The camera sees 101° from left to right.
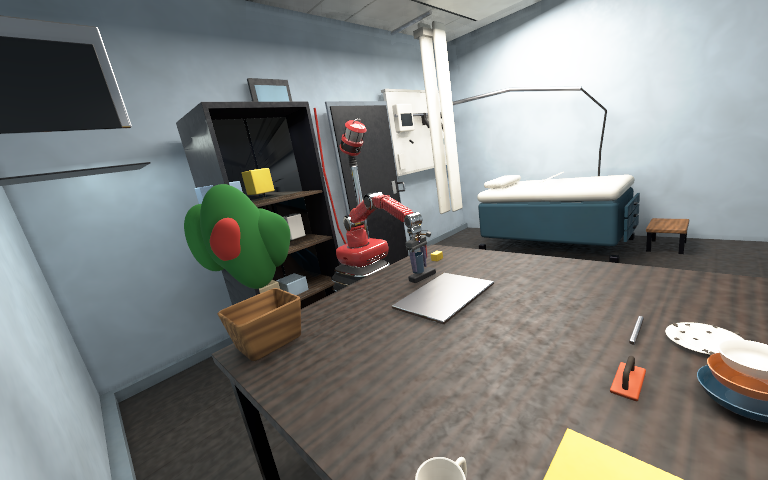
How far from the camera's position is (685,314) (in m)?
1.12

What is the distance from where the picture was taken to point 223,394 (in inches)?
89.83

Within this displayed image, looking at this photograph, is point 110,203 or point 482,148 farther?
point 482,148

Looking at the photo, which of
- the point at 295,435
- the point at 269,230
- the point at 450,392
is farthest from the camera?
the point at 269,230

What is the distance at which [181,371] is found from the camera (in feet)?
8.72

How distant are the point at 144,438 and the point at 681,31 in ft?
18.96

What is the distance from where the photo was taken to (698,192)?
3479 mm

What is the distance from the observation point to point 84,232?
223.7cm

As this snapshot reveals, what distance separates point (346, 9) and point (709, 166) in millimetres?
4193

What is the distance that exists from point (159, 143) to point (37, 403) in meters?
2.06

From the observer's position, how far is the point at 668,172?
11.819 ft

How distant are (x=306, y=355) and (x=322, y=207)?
1622 millimetres

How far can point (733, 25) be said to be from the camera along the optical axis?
9.799 ft

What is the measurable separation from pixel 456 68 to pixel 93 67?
5026 millimetres

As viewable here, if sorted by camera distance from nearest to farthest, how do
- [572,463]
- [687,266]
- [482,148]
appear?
[572,463]
[687,266]
[482,148]

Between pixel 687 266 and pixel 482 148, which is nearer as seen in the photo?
pixel 687 266

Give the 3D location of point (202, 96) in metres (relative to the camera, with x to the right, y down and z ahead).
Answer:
(-1.538, -1.216, 2.687)

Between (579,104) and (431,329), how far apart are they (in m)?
4.10

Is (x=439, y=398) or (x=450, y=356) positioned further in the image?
(x=450, y=356)

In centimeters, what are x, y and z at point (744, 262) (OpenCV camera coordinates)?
(329.8, 20.6, 290.0)

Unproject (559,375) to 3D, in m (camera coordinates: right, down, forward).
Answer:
(0.519, 0.401, 0.938)

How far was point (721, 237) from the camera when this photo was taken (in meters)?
3.46

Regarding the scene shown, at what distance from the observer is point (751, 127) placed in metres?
3.09
